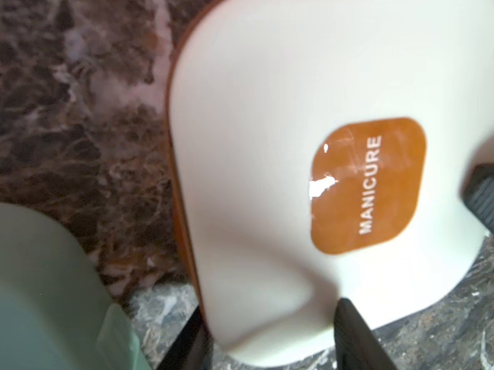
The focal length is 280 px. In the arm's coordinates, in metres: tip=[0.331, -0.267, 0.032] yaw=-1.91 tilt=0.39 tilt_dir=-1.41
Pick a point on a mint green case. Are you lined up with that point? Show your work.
Mint green case: at (5, 331)
Where the gripper would land: (273, 314)
Gap right in the image ~ -0.065 m
Gap up in the image ~ 0.024 m (measured parallel to the ground, though from here the point appears below the landing spot)
Image right, in the arm's axes = (cos(yaw), sin(yaw)) = (cos(-1.91), sin(-1.91)) = (-0.333, -0.943)
Image up, in the arm's axes = (-sin(yaw), cos(yaw)) = (0.943, -0.333)
Move = gap right * image right + gap up * image up = -0.065 * (-0.333, -0.943) + 0.024 * (0.943, -0.333) = (0.044, 0.053) m
Target = tip + move = (0.331, -0.267) + (0.044, 0.053) = (0.375, -0.214) m
Distance to move = sqrt(0.044**2 + 0.053**2) = 0.069 m
Lined up (within 0.02 m)? 0.069 >= 0.02, so no
